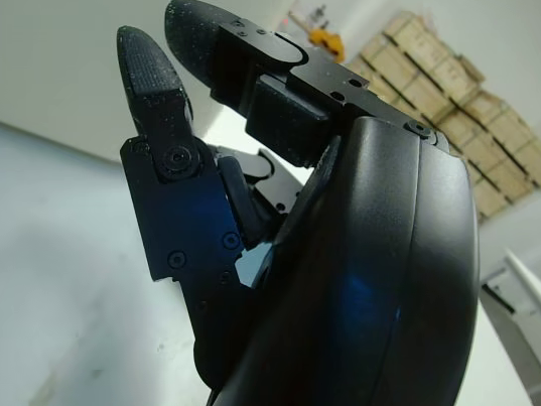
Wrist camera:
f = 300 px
Estimate the distance between the camera and point (4, 392). Measure in metres. 0.110 metres.
Estimate the distance between the camera and point (214, 275). Measure in metres. 0.075 metres.
Estimate the distance between the camera and point (148, 186). Measure in metres. 0.076 metres.
